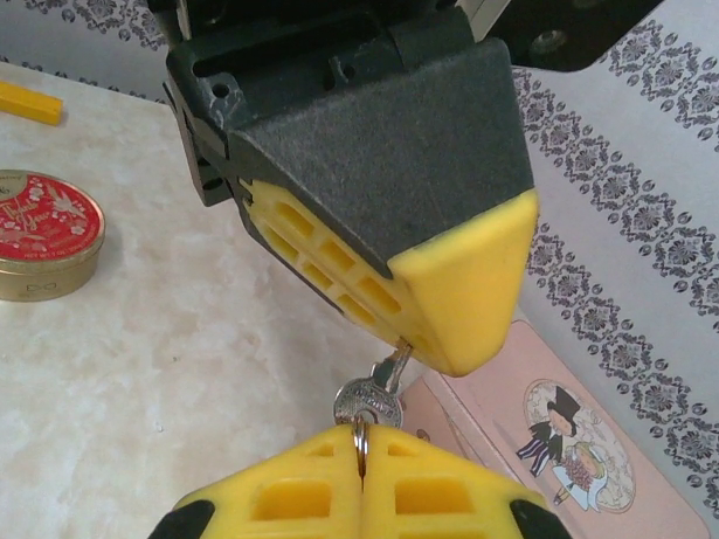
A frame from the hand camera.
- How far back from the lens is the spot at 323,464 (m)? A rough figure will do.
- It's about 0.07 metres away.
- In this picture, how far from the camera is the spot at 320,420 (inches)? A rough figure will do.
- Looks like 15 inches.
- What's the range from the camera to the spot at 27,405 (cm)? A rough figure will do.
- 28 centimetres, roughly.
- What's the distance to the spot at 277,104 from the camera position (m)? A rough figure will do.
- Around 0.09 metres.
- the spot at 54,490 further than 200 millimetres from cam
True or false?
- True.
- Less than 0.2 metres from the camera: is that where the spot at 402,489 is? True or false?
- True.
